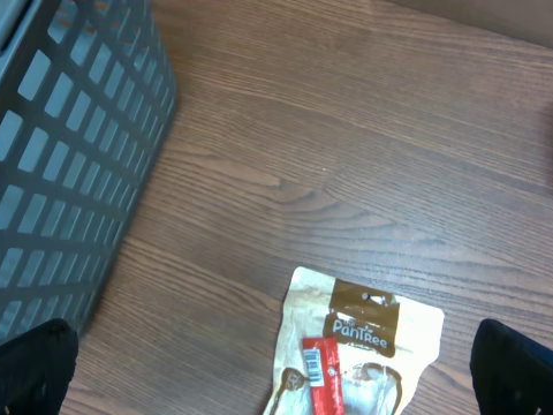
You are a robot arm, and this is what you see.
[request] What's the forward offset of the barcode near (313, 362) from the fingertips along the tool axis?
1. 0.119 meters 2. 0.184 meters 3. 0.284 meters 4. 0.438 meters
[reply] 2.
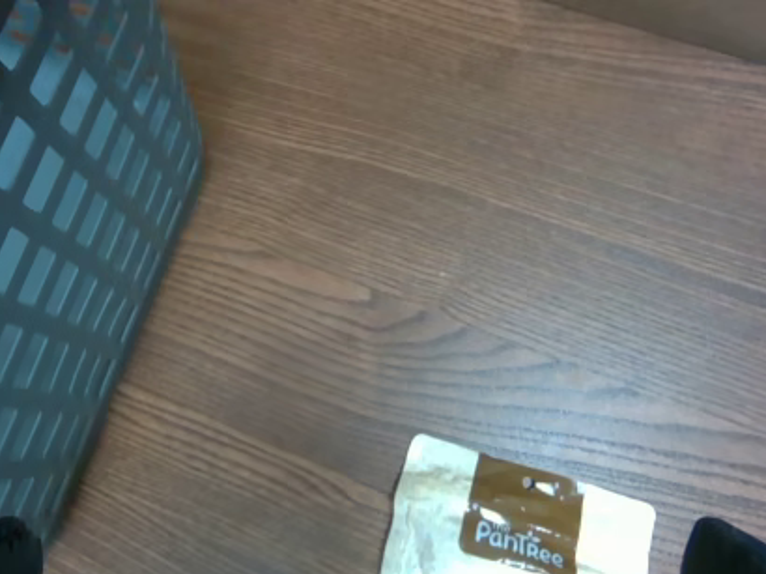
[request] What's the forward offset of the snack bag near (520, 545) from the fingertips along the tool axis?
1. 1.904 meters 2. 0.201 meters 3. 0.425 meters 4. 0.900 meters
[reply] 2.
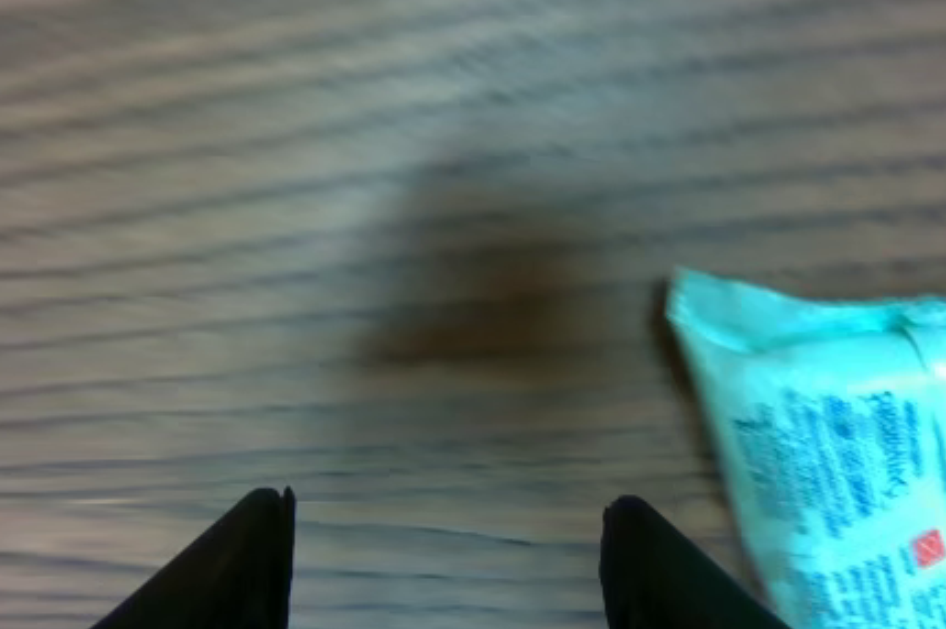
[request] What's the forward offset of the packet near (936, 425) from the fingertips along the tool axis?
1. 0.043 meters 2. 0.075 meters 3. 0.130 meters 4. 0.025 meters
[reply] 4.
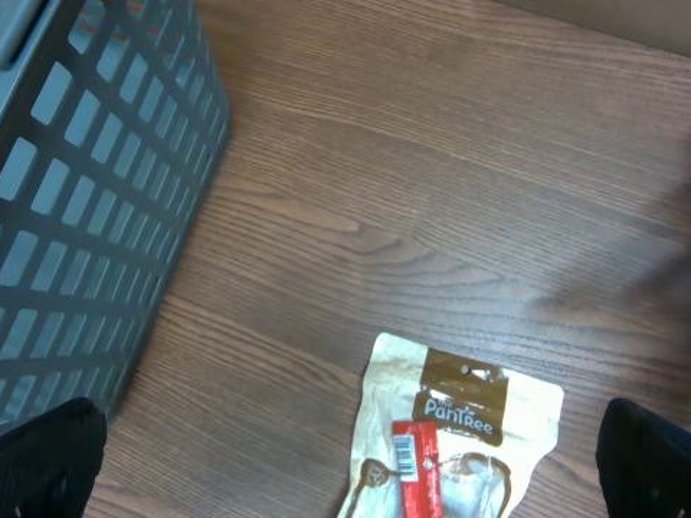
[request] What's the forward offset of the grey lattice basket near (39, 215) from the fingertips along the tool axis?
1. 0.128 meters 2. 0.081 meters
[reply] 1.
